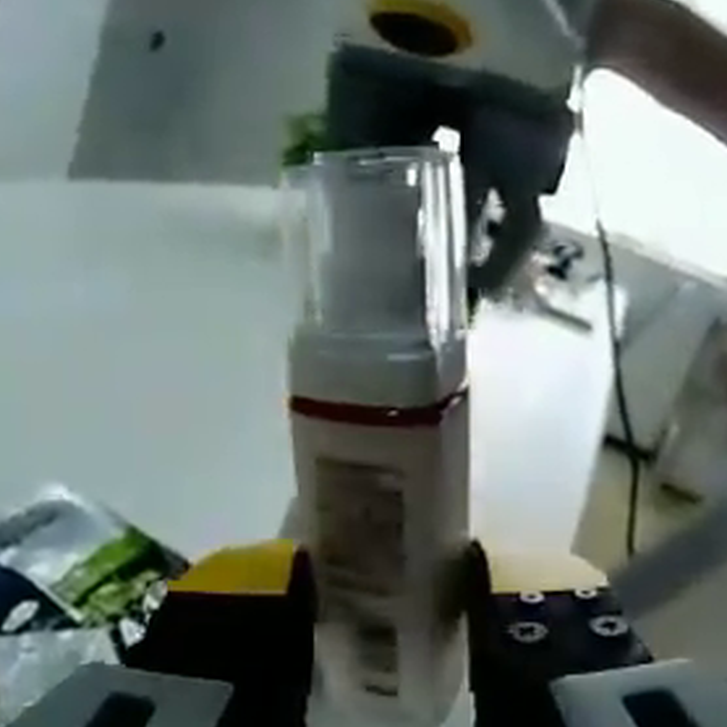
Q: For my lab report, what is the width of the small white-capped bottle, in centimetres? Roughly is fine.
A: 3
